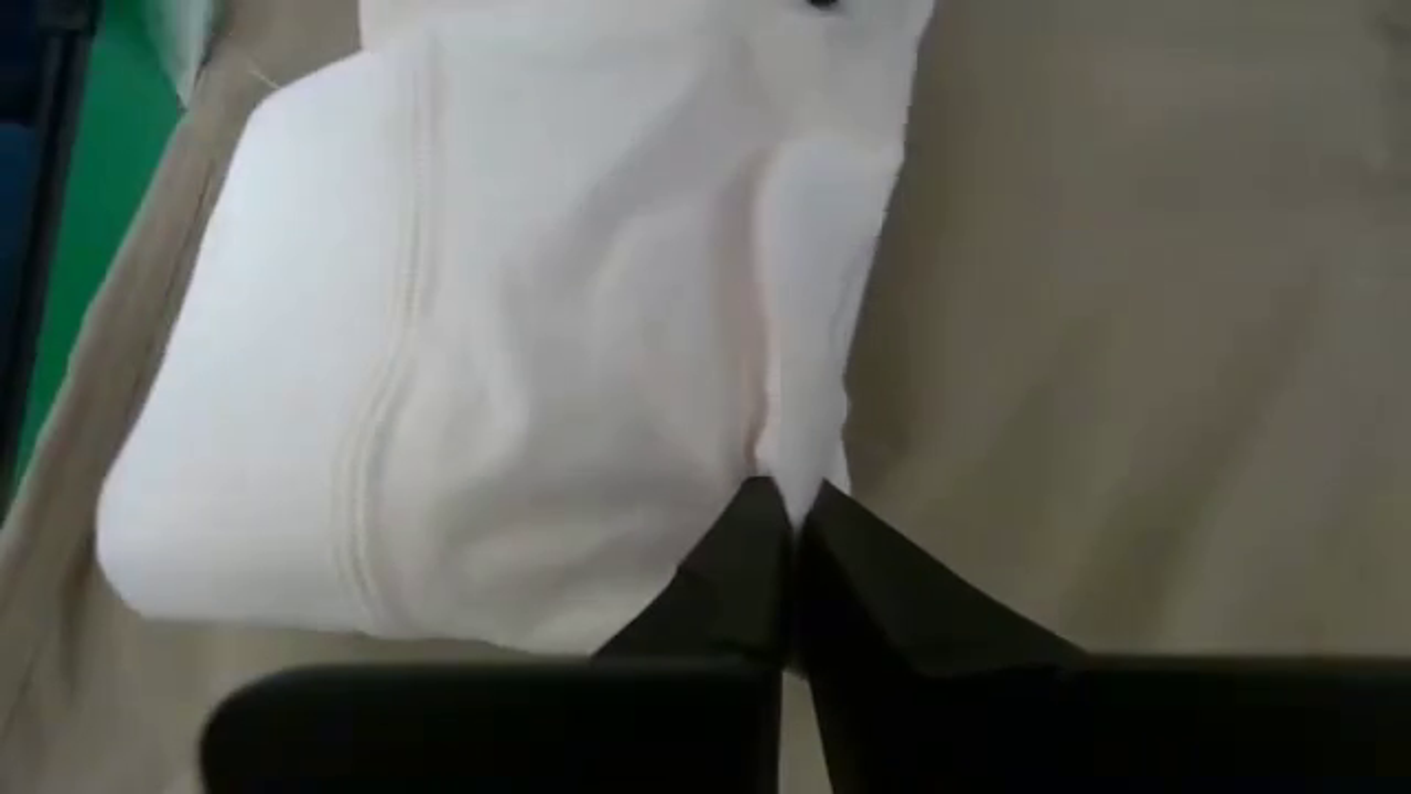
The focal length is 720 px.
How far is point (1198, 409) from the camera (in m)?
0.118
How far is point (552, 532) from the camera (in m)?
0.110
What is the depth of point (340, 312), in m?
0.122
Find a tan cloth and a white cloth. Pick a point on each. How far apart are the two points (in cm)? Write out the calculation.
Tan cloth: pixel (1129, 433), depth ≈ 12.0 cm
White cloth: pixel (501, 356), depth ≈ 11.4 cm
Gap across the image ≈ 10.5 cm
Depth gap = 12.0 − 11.4 = 0.6 cm
Distance = √(gap across the image² + depth gap²) = √(10.5² + 0.6²) = 10.5 cm
